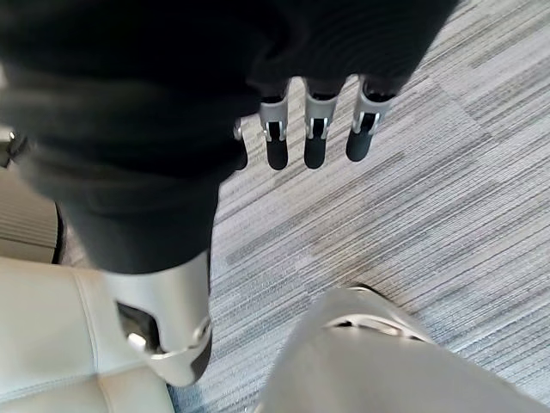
With the surface at (54,99) set to zero depth, the surface at (244,257) sits at 0.65 m.
Subtracting the depth of the surface at (168,255) from that of the surface at (334,259) gives 0.56 m.
Between the surface at (294,311) and the surface at (279,105), the greater distance from the camera belongs to the surface at (294,311).
The camera sees the surface at (528,95) at a depth of 0.58 m.
